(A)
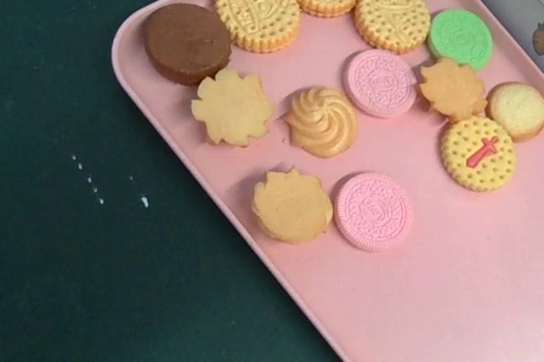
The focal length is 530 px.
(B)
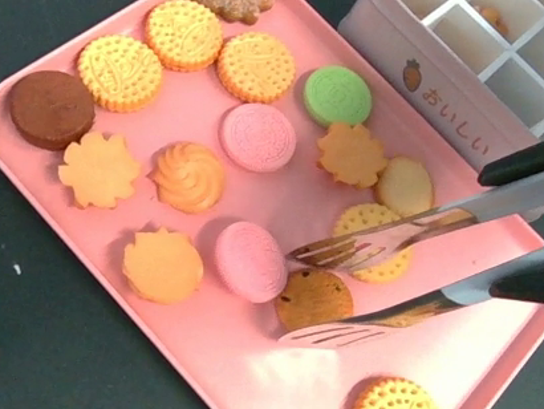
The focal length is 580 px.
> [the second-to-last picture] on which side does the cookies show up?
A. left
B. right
B
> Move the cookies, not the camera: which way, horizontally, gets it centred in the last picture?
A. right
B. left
A
